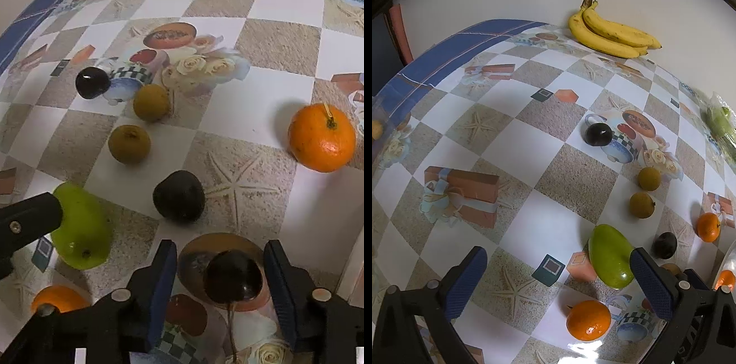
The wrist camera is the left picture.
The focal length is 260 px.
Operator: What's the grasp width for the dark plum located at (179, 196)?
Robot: 2.7 cm
